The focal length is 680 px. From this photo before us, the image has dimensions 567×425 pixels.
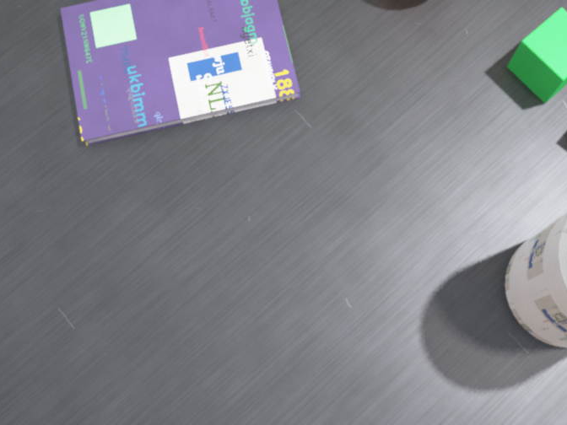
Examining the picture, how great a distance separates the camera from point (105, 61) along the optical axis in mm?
545

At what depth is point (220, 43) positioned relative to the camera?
1.785ft

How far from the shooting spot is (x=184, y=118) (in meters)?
0.531

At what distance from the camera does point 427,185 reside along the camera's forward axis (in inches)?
20.37

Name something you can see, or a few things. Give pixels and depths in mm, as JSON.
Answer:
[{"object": "cube", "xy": [553, 55], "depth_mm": 493}]

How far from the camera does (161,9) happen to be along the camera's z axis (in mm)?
554

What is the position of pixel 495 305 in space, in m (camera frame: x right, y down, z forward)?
(0.156, 0.069, 0.492)

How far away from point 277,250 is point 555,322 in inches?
7.99

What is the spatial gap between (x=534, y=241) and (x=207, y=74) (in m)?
0.278

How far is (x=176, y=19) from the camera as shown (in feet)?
1.809

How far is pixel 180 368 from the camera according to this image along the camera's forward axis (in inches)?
19.45

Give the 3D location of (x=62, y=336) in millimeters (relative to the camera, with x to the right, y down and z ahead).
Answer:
(-162, 91, 504)

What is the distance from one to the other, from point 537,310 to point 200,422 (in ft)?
0.804

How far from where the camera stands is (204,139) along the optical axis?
0.537 meters
